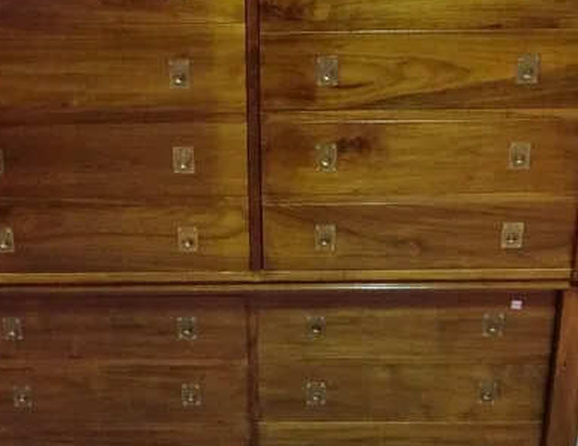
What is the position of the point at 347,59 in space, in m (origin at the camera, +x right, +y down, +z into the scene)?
(0.11, -0.31, 1.60)

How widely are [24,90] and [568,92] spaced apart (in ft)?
3.39

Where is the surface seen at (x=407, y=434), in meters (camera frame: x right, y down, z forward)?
(0.27, 0.47, 1.92)

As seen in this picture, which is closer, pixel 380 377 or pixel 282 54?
pixel 282 54

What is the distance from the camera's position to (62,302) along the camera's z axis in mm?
1794

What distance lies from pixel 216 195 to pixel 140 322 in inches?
13.6

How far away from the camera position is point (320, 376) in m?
1.87

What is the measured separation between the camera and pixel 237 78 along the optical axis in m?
1.61

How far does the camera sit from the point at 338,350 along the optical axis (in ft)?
6.07

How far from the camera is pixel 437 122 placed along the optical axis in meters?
1.65

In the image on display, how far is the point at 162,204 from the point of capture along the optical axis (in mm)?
1694

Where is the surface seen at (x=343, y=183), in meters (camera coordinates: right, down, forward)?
(0.11, -0.08, 1.69)

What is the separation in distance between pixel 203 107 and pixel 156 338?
53cm

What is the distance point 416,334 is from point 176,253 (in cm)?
54

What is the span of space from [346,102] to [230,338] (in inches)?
22.4

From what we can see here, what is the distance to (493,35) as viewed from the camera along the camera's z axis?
159cm

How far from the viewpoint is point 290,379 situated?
187cm

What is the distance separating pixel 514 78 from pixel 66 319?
104 cm

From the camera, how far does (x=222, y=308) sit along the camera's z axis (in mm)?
1804
